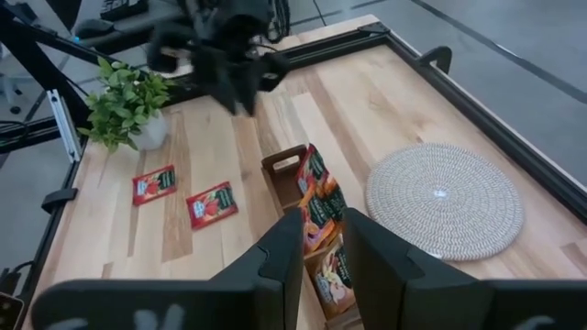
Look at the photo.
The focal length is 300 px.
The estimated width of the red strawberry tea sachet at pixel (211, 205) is 7.1 cm.
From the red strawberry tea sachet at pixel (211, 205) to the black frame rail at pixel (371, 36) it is 55.4 cm.
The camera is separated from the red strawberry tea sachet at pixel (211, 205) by 46.9 cm.
